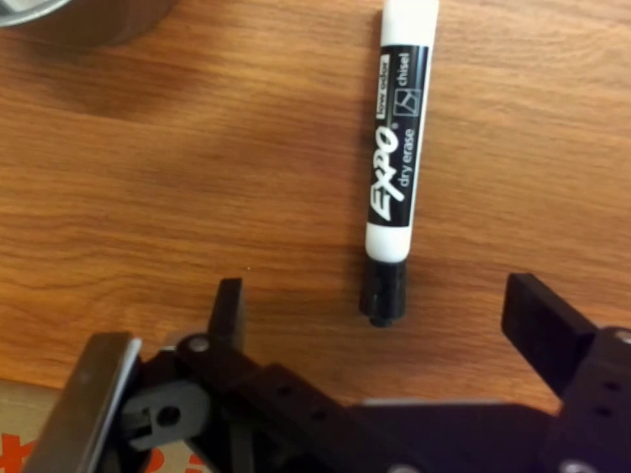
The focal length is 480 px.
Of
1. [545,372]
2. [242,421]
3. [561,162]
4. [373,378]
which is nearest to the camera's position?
[242,421]

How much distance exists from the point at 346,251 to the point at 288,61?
80 millimetres

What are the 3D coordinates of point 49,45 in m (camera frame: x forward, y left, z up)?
(0.184, 0.104, 0.075)

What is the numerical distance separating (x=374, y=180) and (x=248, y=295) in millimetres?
74

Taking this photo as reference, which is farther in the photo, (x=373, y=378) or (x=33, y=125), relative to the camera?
(x=373, y=378)

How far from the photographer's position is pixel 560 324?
0.133 m

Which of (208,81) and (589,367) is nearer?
(589,367)

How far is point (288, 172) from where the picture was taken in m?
0.197

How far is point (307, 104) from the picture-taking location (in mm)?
191

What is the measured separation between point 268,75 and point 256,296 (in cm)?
9.3

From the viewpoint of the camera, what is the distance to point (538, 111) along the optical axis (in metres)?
0.191

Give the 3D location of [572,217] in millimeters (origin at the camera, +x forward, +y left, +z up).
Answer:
(202, -104, 8)

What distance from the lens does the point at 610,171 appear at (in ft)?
0.647

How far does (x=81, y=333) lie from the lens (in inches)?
8.48

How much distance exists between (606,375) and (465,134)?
0.118 meters

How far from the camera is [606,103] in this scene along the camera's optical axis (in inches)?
7.51

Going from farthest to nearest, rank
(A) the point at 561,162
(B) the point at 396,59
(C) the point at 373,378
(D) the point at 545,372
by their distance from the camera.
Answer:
(C) the point at 373,378 > (A) the point at 561,162 > (B) the point at 396,59 > (D) the point at 545,372

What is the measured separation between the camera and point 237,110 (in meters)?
0.191

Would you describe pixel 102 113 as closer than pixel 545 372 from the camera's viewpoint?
No

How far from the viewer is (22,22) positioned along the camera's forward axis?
4.61 inches

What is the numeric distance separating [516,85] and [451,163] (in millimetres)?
37

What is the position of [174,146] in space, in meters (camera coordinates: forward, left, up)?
(0.194, 0.058, 0.037)

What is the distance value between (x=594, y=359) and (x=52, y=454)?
0.107 metres
